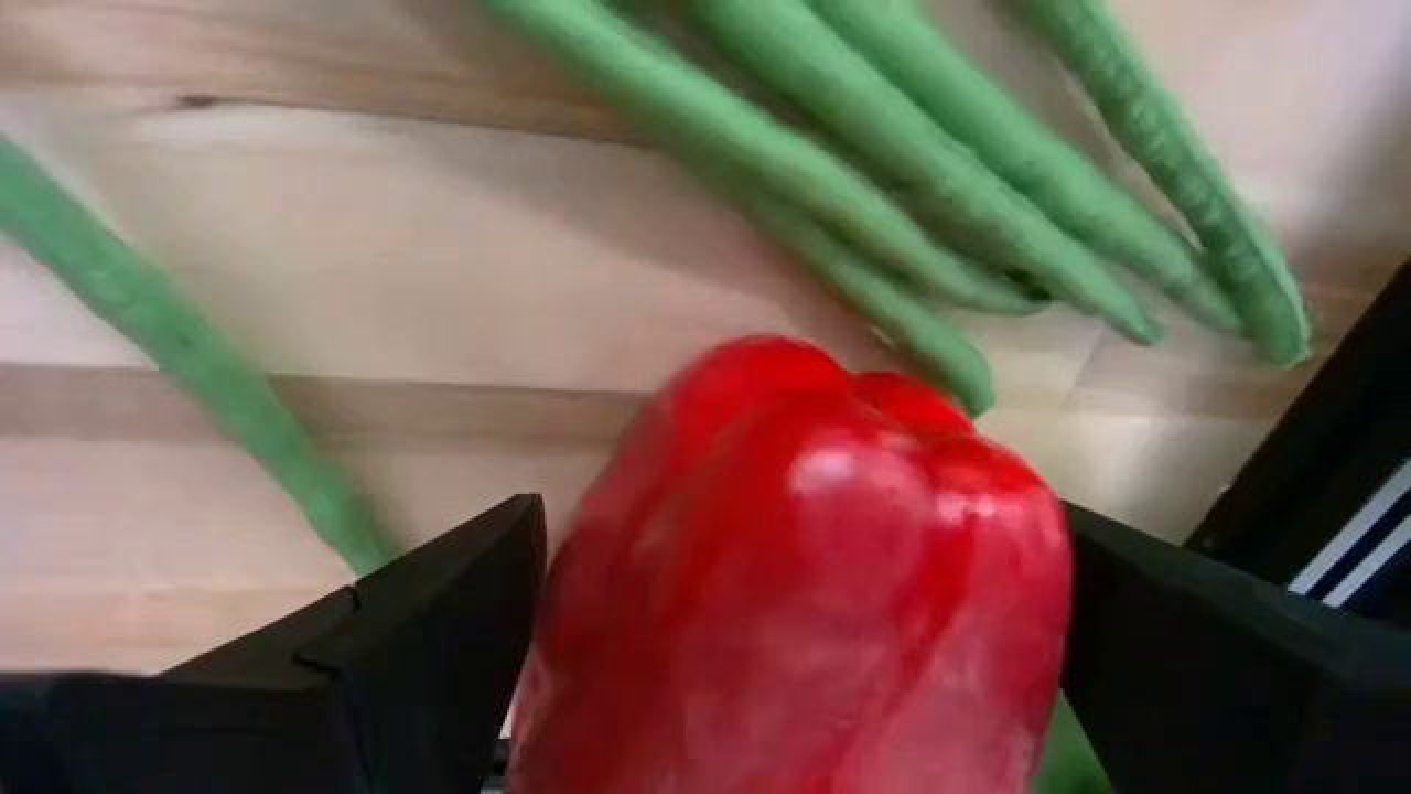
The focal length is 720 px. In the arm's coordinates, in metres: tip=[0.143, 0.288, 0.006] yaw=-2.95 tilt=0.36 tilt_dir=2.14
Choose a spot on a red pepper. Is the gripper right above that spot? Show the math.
Red pepper: at (805, 585)
Spot straight below the gripper: (789, 517)
Gap right in the image: about -0.005 m, after correcting for the viewing angle (in raw pixels, the point is right of the landing spot)
Gap up in the image: about 0.022 m, after correcting for the viewing angle (in raw pixels, the point is below the landing spot)
Image right, in the arm's axes = (cos(yaw), sin(yaw)) = (cos(-2.95), sin(-2.95)) = (-0.982, -0.190)
Image up, in the arm's axes = (-sin(yaw), cos(yaw)) = (0.190, -0.982)
Move = gap right * image right + gap up * image up = -0.005 * (-0.982, -0.190) + 0.022 * (0.190, -0.982) = (0.009, -0.021) m
Target = tip + move = (0.143, 0.288) + (0.009, -0.021) = (0.152, 0.267) m
Length of the move = sqrt(0.009^2 + (-0.021)^2) = 0.023 m
Lined up (within 0.02 m)? 0.023 >= 0.02, so no
